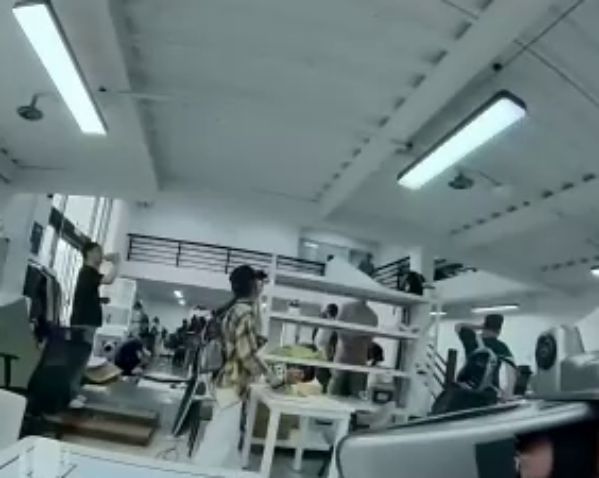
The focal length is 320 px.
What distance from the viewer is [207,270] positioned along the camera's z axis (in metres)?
5.50

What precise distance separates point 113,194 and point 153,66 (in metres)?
1.92

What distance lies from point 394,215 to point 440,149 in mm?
1978

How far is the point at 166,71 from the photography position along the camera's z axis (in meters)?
2.19

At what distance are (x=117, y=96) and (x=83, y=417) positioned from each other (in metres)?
2.95

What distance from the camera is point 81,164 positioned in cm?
325.7

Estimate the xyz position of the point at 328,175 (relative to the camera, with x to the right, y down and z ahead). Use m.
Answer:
(0.301, -0.662, 3.509)

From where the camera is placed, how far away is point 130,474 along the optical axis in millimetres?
476

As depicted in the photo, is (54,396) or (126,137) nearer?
(54,396)

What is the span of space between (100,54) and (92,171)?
1918 millimetres

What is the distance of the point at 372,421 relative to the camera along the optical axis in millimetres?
2212

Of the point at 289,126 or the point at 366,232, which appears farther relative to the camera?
the point at 366,232

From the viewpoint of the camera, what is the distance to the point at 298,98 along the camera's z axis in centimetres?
248.8

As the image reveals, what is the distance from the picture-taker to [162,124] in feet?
9.08

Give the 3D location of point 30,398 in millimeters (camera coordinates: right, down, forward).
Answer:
(-2076, 1148, 1712)

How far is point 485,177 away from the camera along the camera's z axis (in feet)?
9.45

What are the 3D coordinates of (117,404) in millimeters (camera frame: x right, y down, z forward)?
(-1886, 1694, 2688)

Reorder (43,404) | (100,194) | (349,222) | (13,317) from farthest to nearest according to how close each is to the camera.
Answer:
(349,222) → (100,194) → (13,317) → (43,404)

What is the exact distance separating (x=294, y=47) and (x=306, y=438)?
306.7cm

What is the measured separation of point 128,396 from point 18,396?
309.4cm

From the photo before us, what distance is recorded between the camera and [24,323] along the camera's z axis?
2.61 metres

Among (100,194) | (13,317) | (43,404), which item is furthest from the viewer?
(100,194)

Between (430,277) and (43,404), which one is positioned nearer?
(43,404)
